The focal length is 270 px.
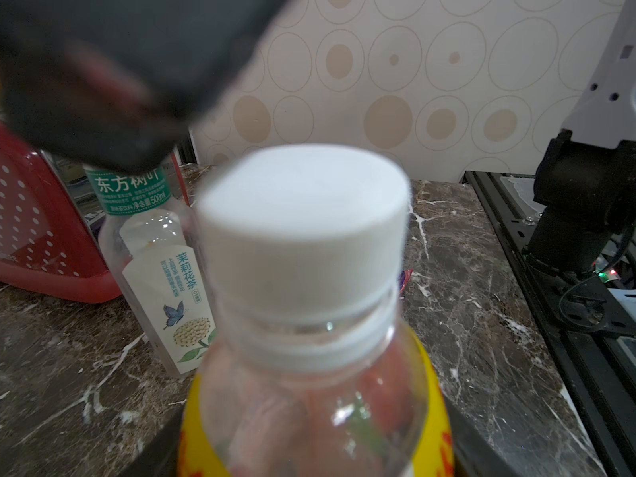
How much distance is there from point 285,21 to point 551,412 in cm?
69.4

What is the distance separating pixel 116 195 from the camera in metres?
0.159

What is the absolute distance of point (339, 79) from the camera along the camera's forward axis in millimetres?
581

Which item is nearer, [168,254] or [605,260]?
[168,254]

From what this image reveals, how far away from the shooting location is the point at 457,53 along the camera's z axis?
0.512 meters

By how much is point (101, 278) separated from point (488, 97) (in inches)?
27.48

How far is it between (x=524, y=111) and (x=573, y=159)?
343 millimetres

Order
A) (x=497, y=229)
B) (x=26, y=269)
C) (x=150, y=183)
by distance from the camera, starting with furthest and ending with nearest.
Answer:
(x=497, y=229) > (x=26, y=269) > (x=150, y=183)

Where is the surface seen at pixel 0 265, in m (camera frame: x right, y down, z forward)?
(-0.384, 0.031, 0.318)

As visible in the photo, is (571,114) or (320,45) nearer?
(571,114)

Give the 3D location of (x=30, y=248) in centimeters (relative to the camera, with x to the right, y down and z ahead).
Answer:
(-30.6, 1.0, 28.0)

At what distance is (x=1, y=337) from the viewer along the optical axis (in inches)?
10.99

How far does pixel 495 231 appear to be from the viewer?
413mm

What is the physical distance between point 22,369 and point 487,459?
1.234 feet

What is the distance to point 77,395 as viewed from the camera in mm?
229

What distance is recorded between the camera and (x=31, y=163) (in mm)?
232

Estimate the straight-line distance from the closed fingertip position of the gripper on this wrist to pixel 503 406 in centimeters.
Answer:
20.6

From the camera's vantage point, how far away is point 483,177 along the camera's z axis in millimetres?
566

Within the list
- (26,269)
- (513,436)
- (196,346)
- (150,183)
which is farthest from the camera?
(26,269)

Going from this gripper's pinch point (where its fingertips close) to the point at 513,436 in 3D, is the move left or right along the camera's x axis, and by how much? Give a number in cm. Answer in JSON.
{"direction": "right", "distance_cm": 4.9}

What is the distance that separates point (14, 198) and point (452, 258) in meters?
0.486

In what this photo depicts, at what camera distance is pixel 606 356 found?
254mm

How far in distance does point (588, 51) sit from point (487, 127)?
0.174 meters

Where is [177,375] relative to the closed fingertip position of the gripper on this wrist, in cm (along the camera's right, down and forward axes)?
(-12.2, 6.2, 13.8)

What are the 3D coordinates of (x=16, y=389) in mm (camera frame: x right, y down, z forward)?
(-269, 126, 234)

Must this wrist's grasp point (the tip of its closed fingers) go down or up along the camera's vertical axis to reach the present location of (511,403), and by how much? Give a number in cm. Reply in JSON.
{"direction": "down", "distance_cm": 7.5}

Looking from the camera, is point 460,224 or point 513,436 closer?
point 513,436
